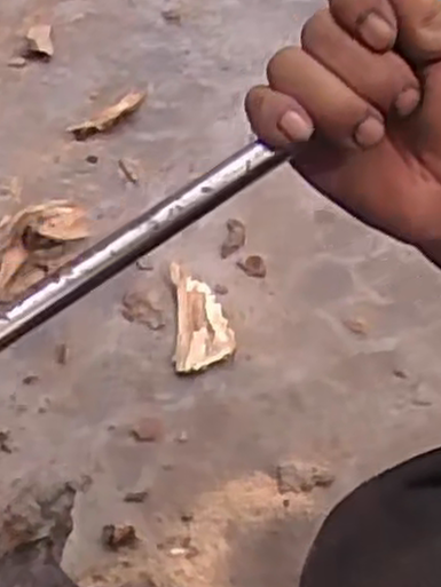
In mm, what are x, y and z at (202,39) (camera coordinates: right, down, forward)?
(-28, -387, 1354)

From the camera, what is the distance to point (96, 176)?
1.140 m

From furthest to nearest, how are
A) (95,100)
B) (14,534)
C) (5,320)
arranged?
(95,100) → (14,534) → (5,320)

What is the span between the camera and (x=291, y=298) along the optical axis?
39.75 inches

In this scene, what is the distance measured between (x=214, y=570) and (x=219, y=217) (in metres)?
0.450

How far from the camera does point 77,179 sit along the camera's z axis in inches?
44.99

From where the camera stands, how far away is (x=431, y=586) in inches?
14.62

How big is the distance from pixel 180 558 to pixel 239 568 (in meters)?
0.055

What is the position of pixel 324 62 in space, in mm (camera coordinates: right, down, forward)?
(43, -95, 366)

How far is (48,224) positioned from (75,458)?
1.004 ft

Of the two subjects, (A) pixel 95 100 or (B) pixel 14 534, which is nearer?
(B) pixel 14 534

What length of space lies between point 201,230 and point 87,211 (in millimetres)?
141

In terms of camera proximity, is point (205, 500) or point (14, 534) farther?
point (205, 500)

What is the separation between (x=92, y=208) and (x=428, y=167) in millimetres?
731

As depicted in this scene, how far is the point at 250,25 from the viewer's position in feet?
4.581

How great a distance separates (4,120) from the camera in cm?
122.4

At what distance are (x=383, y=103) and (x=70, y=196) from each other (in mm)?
796

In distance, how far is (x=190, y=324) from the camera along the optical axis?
95.7 cm

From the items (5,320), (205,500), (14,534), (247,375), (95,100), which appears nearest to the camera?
(5,320)

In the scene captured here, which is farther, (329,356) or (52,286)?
(329,356)

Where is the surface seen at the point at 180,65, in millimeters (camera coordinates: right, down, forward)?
(-60, -338, 1315)

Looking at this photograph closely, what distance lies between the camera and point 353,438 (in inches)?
34.94

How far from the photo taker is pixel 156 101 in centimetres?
125.7
